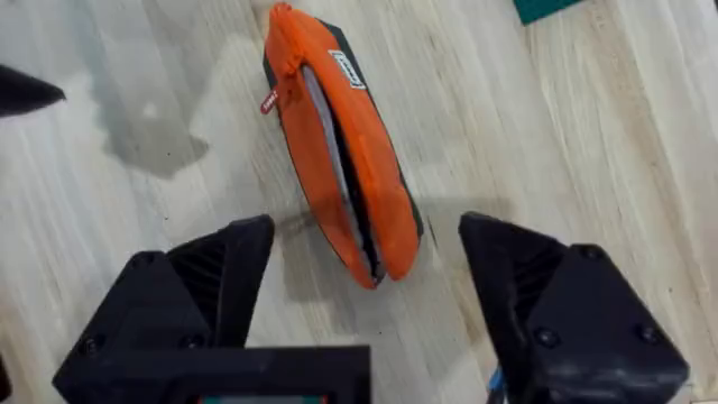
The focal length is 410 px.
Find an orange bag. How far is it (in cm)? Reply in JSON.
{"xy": [365, 212], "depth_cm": 28.5}
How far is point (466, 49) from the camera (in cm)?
37.5
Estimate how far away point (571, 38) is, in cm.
37.6
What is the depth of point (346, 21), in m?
0.37
